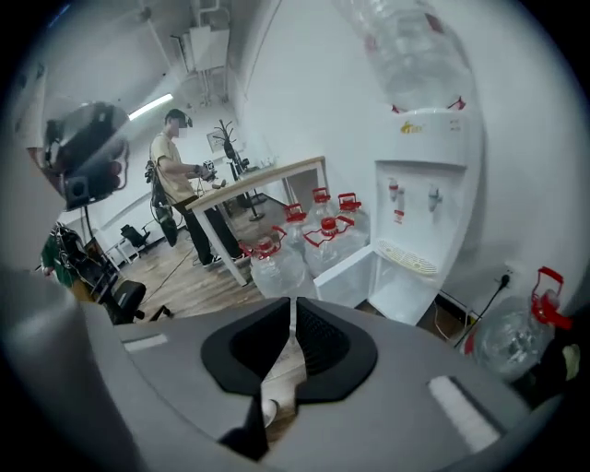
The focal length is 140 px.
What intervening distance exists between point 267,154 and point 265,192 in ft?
4.73

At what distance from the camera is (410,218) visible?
342 millimetres

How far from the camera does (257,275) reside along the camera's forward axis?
1.915ft

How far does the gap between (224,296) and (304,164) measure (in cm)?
124.9

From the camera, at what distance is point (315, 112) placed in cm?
81.2

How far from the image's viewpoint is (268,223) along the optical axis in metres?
2.15

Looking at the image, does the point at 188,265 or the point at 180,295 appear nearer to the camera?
the point at 180,295

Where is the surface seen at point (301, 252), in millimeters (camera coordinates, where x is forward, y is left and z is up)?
(689, -35, -101)

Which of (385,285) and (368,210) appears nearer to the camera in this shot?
(385,285)

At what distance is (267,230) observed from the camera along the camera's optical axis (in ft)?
6.45

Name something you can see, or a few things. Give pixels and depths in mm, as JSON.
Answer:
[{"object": "open door", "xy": [346, 276], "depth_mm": 527}]

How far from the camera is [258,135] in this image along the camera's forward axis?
210.1cm

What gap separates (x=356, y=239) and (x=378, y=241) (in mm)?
108

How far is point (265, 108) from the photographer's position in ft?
4.71

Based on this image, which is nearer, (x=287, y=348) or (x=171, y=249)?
(x=287, y=348)

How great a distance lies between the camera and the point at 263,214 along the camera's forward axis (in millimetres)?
2606

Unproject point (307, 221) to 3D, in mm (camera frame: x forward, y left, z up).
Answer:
(706, -64, 52)

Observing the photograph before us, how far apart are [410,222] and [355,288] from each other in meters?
0.39
